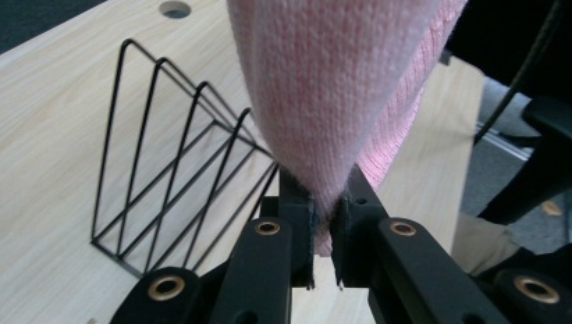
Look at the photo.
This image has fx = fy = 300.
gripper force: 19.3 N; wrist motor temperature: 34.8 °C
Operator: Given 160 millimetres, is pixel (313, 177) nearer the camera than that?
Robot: Yep.
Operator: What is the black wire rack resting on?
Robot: A light wooden tabletop
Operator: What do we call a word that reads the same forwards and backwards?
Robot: A word that reads the same in both directions is called a palindrome.
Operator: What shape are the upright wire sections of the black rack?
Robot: Roughly triangular
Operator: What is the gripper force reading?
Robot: 19.3 N
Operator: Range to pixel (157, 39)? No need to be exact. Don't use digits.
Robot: Four hundred forty-eight millimetres.
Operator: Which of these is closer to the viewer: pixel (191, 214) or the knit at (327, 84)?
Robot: The knit at (327, 84).
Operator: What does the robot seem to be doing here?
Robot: It seems to be holding up a piece of pink knitted fabric with its gripper, perhaps to move it.
